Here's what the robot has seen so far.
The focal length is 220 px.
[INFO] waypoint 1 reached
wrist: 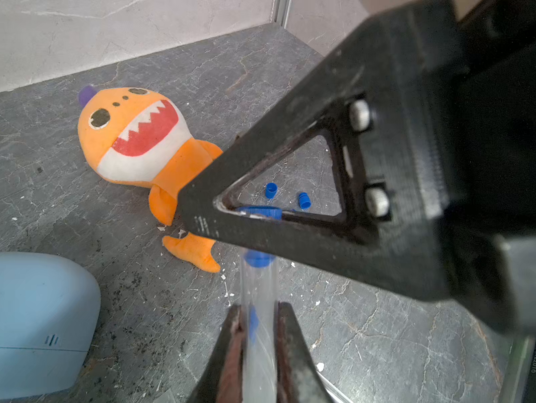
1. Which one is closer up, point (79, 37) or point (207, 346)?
point (207, 346)
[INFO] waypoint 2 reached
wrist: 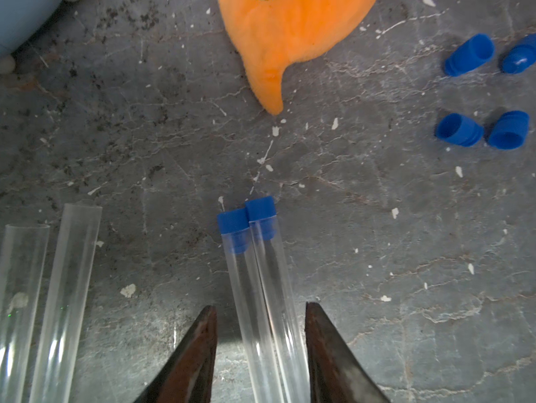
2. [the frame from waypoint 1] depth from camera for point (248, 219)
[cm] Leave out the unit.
7.3
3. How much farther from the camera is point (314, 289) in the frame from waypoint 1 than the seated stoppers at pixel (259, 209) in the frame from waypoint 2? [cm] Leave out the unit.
15.9
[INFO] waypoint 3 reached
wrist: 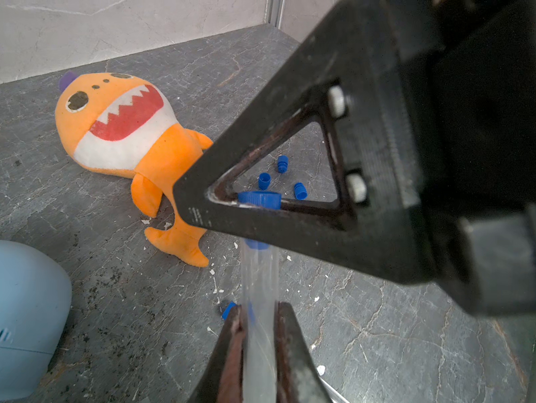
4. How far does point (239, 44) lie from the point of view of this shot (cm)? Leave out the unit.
50.9
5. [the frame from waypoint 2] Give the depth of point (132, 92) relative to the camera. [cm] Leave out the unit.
12.0
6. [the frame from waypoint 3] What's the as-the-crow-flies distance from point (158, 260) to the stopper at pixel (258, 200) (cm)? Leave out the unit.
19.6
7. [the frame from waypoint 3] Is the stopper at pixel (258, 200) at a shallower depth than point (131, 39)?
Yes
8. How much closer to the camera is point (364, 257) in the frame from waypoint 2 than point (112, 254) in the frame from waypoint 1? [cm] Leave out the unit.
11.2
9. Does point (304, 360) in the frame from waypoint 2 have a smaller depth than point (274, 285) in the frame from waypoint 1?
No
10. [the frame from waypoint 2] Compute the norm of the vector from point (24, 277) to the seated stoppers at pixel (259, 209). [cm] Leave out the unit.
12.4
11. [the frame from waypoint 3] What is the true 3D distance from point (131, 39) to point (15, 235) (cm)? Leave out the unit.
39.2
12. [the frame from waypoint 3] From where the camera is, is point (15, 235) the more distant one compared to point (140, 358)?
Yes
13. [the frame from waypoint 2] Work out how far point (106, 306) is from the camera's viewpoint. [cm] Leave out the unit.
11.7
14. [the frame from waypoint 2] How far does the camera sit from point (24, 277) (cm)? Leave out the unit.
11.2
